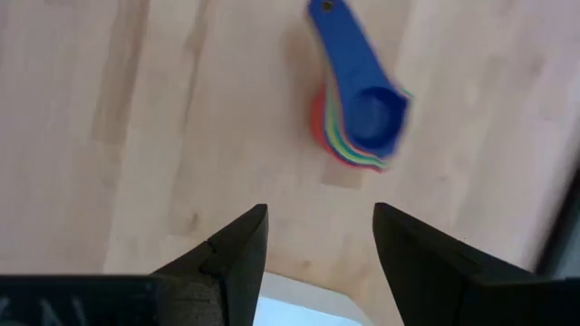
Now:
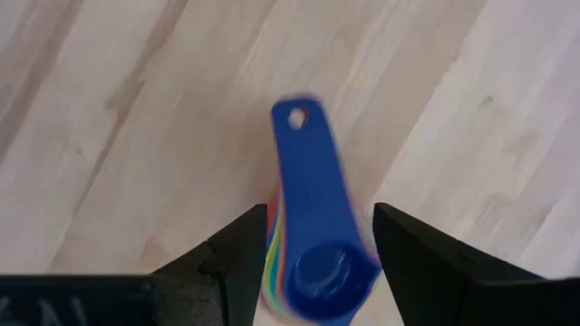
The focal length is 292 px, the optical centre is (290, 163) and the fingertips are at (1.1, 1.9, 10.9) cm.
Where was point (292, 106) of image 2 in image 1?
[322, 0]
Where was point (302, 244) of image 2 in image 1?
[349, 98]
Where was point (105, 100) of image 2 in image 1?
[184, 43]
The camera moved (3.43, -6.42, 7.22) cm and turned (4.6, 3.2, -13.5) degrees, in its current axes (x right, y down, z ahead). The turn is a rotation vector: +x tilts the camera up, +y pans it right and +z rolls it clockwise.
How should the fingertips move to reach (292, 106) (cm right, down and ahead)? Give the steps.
In image 1: (322, 0)
Lens distortion: small
Without the rotation = (322, 0) rotated by (-4.6, -3.2, 13.5) degrees = (338, 40)
Disparity in y = 40 - 106 = -66 px
Pixels from centre = 40 - 163 = -123 px
Depth = (focal length * move down - pixels from centre * move ahead) / disparity = (292 * (-6.42) - (-123) * 7.22) / (-66) = (-1874.64 - (-888.06)) / (-66) = -986.58 / (-66) = 14.9 cm
Right of the camera = (x - centre x) * depth / focal length = (292 - 290) * 14.9 / 292 = 0.1 cm
Down from the camera = (y - centre y) * depth / focal length = (106 - 163) * 14.9 / 292 = -2.9 cm
Offset = (right, down, depth) - fingertips = (0.1, -2.9, 14.9) - (1.1, 1.9, 10.9) = (-1.0, -4.8, 4.0) cm
Between the fingers? no
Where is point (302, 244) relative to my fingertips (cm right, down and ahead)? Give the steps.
In image 1: (349, 98)
Lens distortion: small
Without the rotation = (349, 98) rotated by (-4.6, -3.2, 13.5) degrees = (342, 136)
Disparity in y = 136 - 244 = -108 px
Pixels from centre = 136 - 163 = -27 px
Depth = (focal length * move down - pixels from centre * move ahead) / disparity = (292 * (-6.42) - (-27) * 7.22) / (-108) = (-1874.64 - (-194.94)) / (-108) = -1679.7 / (-108) = 15.6 cm
Right of the camera = (x - centre x) * depth / focal length = (302 - 290) * 15.6 / 292 = 0.6 cm
Down from the camera = (y - centre y) * depth / focal length = (244 - 163) * 15.6 / 292 = 4.3 cm
Offset = (right, down, depth) - fingertips = (0.6, 4.3, 15.6) - (1.1, 1.9, 10.9) = (-0.5, 2.4, 4.7) cm
Between the fingers? no
